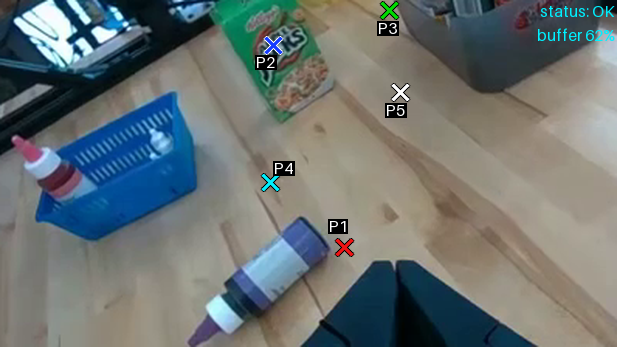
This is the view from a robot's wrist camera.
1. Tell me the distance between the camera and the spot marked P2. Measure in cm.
Roughly 48.6cm from the viewpoint.
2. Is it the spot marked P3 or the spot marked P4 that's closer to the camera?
Closer: the spot marked P4
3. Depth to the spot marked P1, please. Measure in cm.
38.3cm from the camera.
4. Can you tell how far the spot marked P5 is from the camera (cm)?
Looks like 48.7cm.
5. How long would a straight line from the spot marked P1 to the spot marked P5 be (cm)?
Roughly 18.2cm in a straight line.
